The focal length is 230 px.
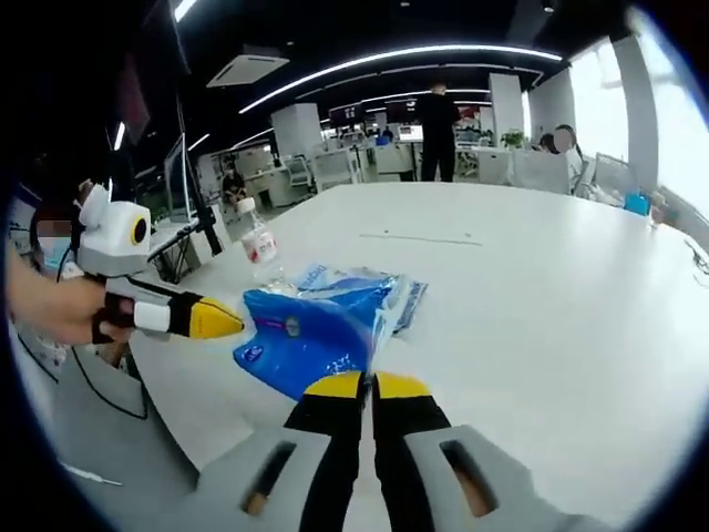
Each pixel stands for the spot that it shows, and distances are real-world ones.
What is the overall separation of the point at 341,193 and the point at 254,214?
710mm

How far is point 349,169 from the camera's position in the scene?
270.2cm

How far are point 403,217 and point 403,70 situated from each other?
5304mm

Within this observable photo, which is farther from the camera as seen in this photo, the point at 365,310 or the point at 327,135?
the point at 327,135

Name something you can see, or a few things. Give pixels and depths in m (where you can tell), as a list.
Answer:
- water bottle (259, 244)
- flat clear bag (382, 290)
- blue plastic pack (310, 336): 0.158 m

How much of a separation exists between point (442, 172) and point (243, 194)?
3973 mm

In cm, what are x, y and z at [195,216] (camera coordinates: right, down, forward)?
(-54.0, -16.8, 58.8)

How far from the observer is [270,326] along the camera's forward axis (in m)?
0.178

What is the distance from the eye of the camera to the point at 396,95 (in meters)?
4.324

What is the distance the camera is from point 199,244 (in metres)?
1.658

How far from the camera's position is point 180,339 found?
0.328m

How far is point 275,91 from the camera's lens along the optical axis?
11.815ft

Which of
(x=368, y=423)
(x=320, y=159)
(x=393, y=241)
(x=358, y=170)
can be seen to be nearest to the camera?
(x=368, y=423)

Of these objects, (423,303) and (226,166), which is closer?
(423,303)

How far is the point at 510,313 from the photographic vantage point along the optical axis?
0.929 ft

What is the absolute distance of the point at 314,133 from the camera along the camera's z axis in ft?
15.755

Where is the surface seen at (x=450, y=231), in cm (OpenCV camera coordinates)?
(20.5, -9.2, 52.8)

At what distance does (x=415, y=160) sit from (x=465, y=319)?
3.551m
